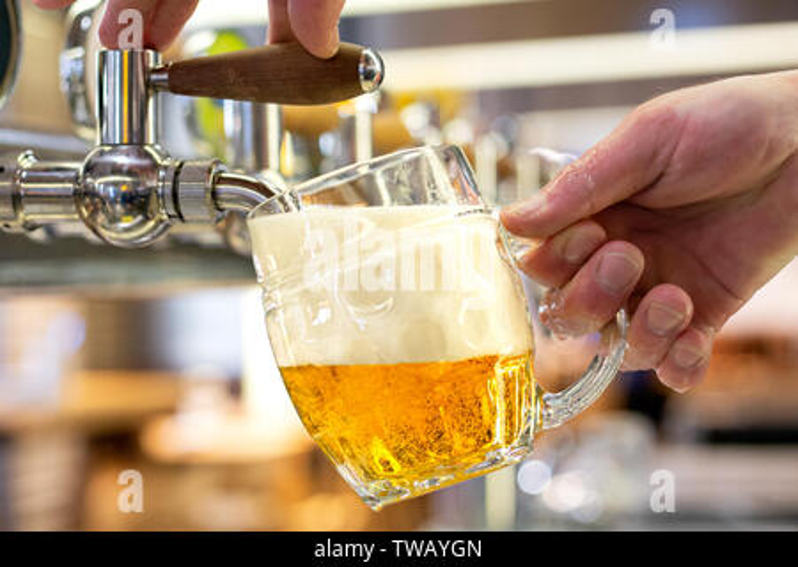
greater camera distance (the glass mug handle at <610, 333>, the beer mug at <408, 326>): The glass mug handle.
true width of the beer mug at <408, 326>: 0.113m.
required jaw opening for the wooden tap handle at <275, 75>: 0.020m.
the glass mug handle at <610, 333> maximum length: 0.098m.
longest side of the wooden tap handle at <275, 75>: 0.080m.
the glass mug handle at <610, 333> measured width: 0.035m.
